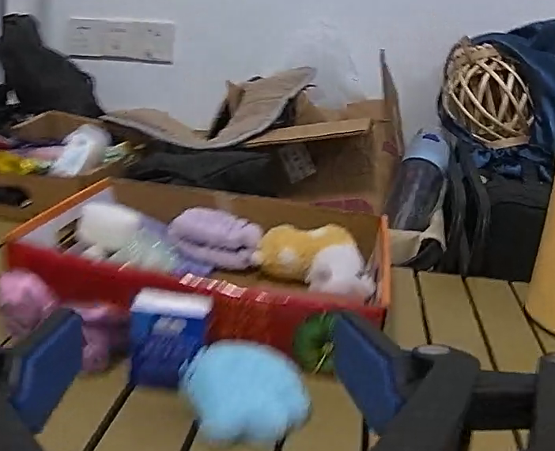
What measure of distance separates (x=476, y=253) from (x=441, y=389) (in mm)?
608

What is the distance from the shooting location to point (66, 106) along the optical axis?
1010 millimetres

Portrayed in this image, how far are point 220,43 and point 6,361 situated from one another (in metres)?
1.148

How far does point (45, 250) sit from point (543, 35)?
0.908m

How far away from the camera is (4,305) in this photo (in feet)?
1.387

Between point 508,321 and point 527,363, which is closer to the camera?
point 527,363

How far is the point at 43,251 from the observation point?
1.492ft

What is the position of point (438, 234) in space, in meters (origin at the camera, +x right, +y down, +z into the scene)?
(0.203, 0.014, 0.724)

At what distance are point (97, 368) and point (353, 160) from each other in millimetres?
514

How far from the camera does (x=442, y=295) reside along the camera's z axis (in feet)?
1.997

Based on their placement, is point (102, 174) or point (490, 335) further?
point (102, 174)

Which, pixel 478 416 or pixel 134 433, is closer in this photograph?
pixel 478 416

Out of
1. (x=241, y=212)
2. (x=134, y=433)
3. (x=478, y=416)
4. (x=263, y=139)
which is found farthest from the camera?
(x=263, y=139)

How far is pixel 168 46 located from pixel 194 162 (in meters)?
0.546

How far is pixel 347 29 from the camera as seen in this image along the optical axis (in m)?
1.125

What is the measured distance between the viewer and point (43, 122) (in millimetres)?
904

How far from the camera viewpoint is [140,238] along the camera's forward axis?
53.1cm

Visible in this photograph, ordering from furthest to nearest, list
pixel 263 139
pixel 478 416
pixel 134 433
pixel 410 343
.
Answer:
pixel 263 139
pixel 410 343
pixel 134 433
pixel 478 416

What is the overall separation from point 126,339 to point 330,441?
0.171m

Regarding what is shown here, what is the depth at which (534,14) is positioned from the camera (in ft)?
3.485

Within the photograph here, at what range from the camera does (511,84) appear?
955mm

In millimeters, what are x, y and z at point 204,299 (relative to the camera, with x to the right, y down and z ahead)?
(-51, 53, 412)

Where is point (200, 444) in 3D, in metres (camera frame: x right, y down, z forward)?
(-0.047, 0.144, 0.364)
